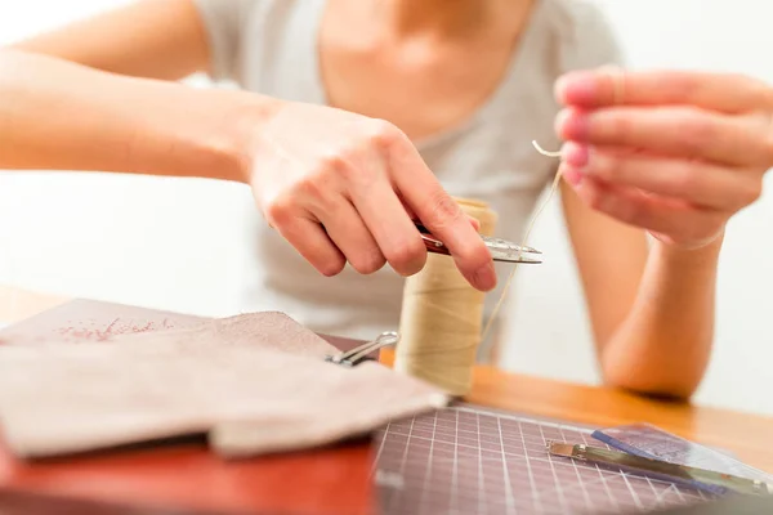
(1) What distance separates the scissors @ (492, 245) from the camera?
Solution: 62.3 centimeters
